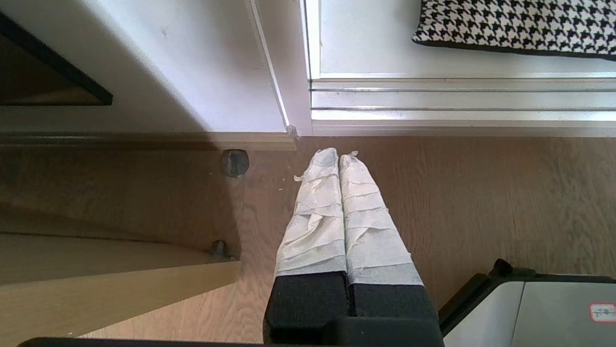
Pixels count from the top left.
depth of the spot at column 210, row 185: 0.71 m.
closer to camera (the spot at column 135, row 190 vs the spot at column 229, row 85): The spot at column 229, row 85.
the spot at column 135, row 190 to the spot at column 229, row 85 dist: 0.38 m.
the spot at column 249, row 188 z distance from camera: 0.71 m.
